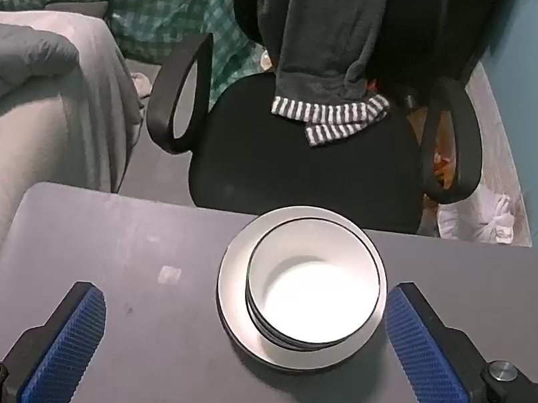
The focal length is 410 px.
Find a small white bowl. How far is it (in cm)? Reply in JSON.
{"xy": [310, 274], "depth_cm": 32.9}
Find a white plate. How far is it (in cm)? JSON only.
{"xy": [239, 325], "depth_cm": 37.8}
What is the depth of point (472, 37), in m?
0.985
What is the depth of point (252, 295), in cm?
32.0
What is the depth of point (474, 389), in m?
0.064
